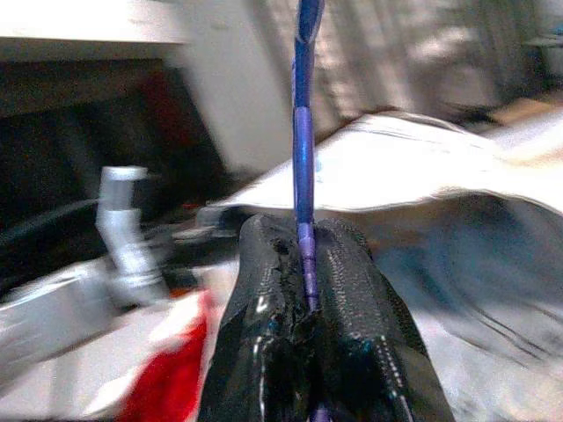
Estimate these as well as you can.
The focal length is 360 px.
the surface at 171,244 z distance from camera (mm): 278
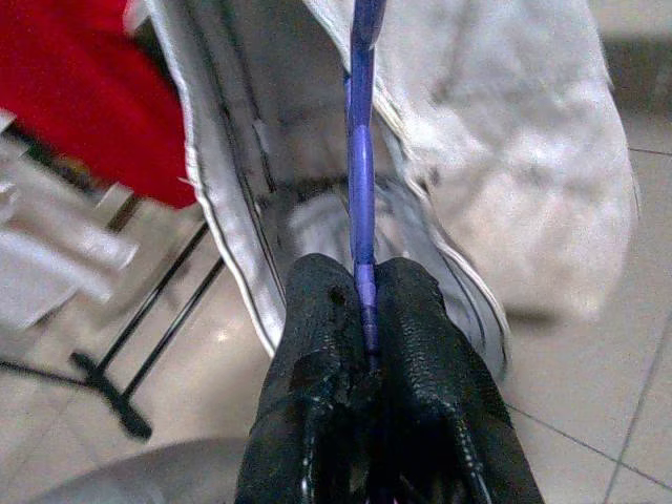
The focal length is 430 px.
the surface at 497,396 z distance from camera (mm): 63
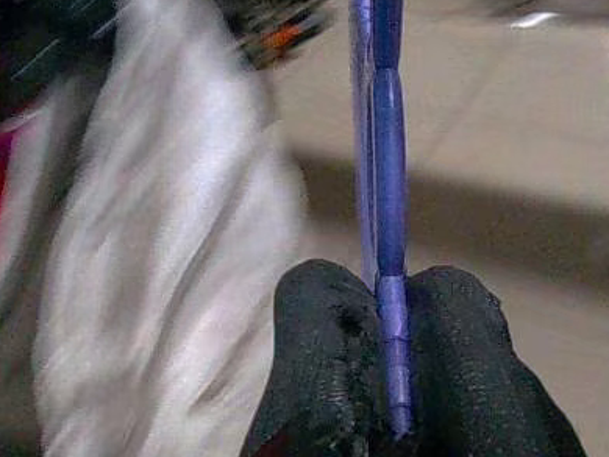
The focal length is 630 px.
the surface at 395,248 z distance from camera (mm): 93
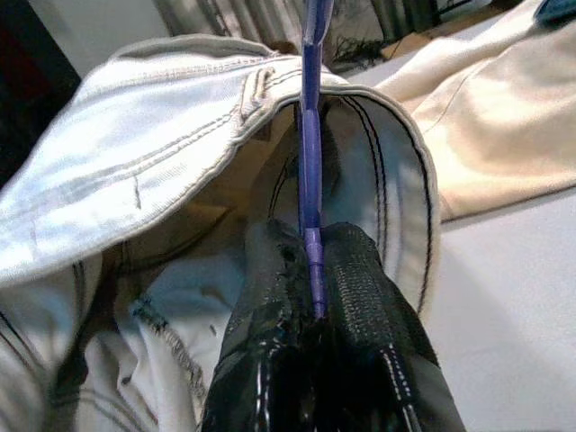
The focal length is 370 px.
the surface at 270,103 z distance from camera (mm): 113
